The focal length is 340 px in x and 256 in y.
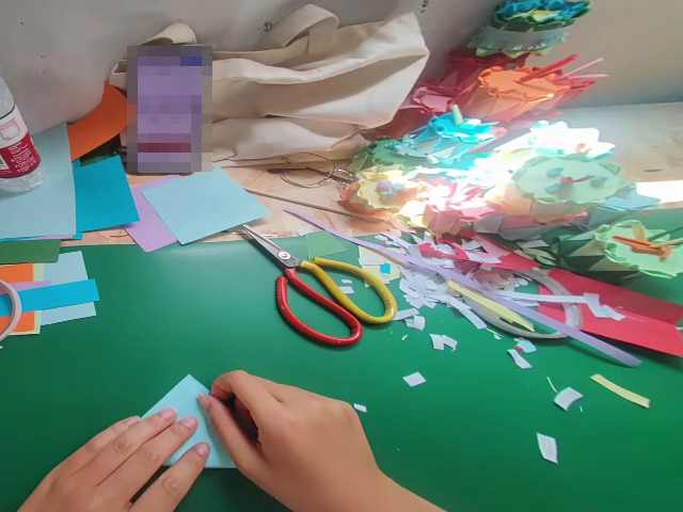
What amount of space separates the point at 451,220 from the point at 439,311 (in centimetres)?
11.4

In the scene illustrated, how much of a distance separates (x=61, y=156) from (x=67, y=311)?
0.820 ft

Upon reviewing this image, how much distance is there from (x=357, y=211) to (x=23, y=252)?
0.357 metres

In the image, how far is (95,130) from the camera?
0.310 metres

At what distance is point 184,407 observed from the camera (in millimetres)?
252

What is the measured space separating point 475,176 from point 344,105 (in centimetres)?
15.2

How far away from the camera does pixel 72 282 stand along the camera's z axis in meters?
0.253

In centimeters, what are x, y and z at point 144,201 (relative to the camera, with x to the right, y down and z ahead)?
(-18.6, -7.6, 33.5)

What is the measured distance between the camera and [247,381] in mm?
252

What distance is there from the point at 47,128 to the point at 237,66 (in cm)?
24.6

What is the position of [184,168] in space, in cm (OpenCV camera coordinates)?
(-15.7, -13.5, 38.1)

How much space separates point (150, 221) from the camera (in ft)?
1.061

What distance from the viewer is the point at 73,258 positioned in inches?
10.41

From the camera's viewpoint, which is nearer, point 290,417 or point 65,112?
point 290,417

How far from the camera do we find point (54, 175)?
0.292 m

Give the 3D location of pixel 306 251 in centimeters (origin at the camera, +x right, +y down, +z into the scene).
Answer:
(-2.8, -0.4, 38.1)

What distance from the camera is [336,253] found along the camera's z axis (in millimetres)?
391

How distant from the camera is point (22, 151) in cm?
22.4

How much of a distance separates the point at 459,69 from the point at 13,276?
0.538m
